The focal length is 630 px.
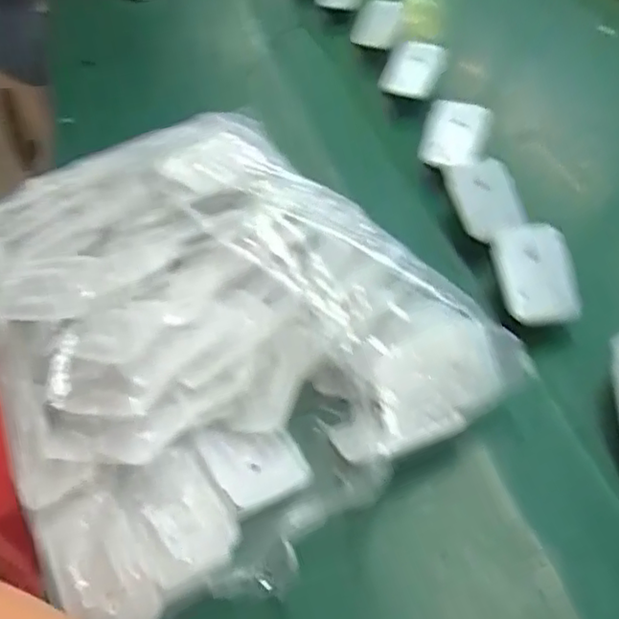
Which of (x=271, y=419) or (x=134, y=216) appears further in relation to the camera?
(x=134, y=216)

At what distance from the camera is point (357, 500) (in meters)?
0.318

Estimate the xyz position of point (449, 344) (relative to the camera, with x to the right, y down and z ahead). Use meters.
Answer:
(0.078, 0.020, 0.354)

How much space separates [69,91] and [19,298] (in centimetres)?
99.9

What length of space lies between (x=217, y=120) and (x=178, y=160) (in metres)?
0.068

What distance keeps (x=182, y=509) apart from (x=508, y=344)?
19.3 centimetres

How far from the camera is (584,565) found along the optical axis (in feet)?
1.068

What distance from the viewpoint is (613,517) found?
0.324 m

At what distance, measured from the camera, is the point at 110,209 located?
41.9 centimetres

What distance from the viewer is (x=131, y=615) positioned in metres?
0.302

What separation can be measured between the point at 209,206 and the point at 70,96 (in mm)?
1015

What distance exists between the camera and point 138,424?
0.334m

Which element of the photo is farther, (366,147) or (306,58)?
(306,58)

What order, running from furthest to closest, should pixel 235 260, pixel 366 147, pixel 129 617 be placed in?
pixel 366 147
pixel 235 260
pixel 129 617

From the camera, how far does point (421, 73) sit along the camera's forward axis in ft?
1.906

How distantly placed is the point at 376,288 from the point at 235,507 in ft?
0.485

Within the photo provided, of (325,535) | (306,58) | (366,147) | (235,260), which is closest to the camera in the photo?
(325,535)

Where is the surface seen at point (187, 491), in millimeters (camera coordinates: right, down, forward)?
(-62, 92, 321)

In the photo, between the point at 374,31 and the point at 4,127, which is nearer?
the point at 374,31

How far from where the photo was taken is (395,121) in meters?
0.608

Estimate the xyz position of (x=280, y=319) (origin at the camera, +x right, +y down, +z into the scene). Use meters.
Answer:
(-0.018, 0.006, 0.385)

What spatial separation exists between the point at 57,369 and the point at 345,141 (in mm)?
399

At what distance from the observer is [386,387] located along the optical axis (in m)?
0.353
